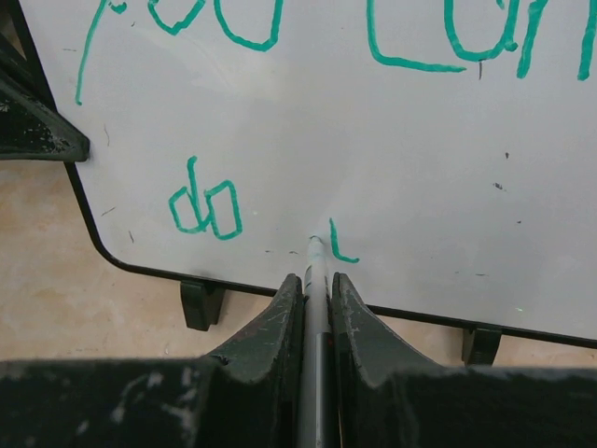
[request] I need to know: is the whiteboard at (422, 140) over 310 mm from the camera?
[reply] no
[request] Quick sanity check: the grey marker at (313, 313) more than 83 mm out from the camera?
[reply] yes
[request] Which one is closer to the lens, the point at (275, 170) or the point at (546, 427), in this image?
[reply] the point at (546, 427)
